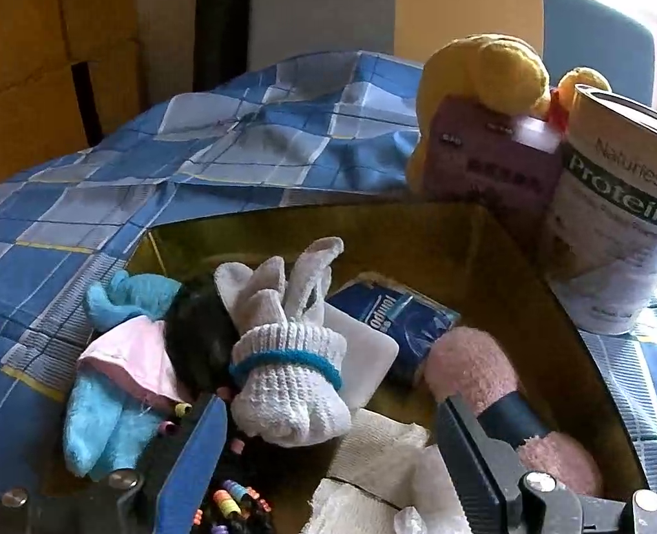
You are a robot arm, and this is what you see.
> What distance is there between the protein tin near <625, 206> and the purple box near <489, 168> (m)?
About 0.106 m apart.
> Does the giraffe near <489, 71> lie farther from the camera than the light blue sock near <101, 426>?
yep
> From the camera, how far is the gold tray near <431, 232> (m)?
The gold tray near <431, 232> sits about 0.307 m away.
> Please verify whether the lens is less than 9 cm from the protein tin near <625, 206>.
nope
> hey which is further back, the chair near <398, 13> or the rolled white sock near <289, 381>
The chair is the farther one.
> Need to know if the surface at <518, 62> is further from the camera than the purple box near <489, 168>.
nope
